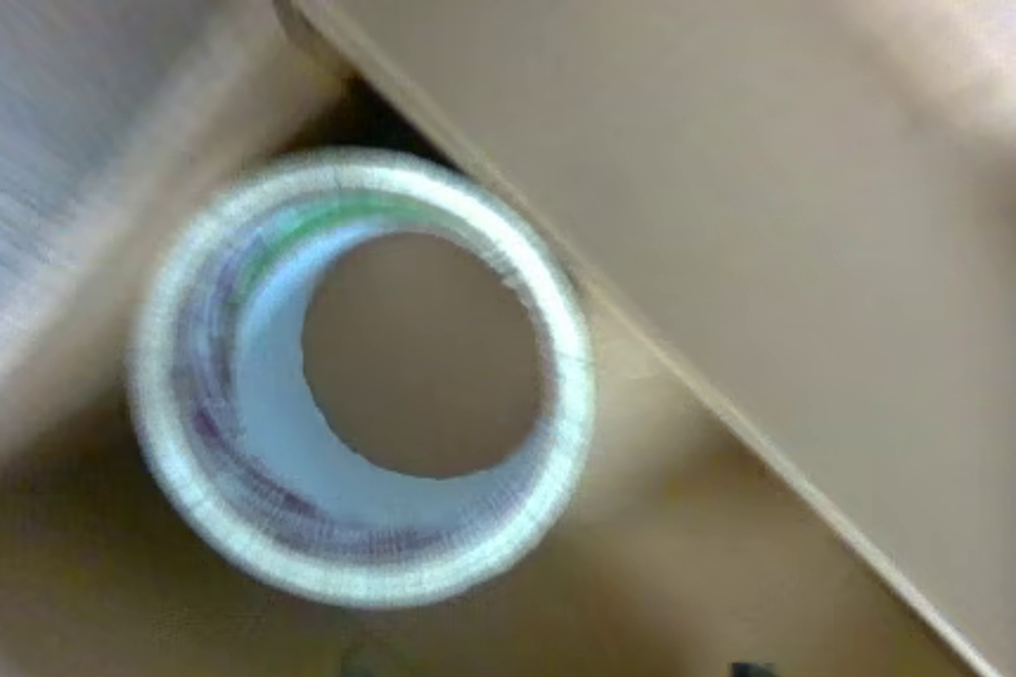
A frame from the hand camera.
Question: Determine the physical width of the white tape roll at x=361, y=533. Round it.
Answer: approximately 10 centimetres

